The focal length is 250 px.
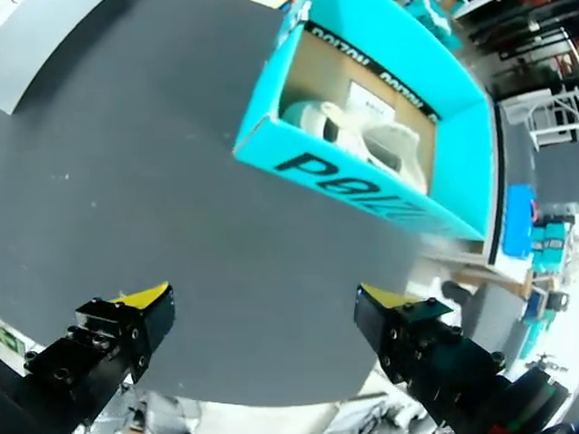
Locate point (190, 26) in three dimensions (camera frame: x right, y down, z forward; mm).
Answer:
(-148, -295, 276)

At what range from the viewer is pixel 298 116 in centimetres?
29.1

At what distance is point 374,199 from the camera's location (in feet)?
0.992

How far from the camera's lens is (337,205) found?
14.79 inches

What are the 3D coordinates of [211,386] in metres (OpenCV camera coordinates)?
(-0.116, 0.271, 0.310)

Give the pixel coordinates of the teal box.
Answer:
(325, 165)

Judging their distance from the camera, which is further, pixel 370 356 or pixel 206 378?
pixel 370 356

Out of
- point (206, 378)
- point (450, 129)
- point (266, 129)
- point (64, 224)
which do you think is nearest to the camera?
point (266, 129)

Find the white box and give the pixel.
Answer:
(33, 7)

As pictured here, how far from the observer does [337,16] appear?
296 millimetres

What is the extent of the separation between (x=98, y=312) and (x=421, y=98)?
1.841ft

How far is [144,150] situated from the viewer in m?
0.269

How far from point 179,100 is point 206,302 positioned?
27.6 cm

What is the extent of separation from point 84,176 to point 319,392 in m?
0.532

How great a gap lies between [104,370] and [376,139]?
1.248 ft

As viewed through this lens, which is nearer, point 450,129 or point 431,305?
point 431,305

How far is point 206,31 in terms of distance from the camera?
0.287 metres

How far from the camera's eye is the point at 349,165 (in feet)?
0.707

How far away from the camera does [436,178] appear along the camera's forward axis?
0.449 metres
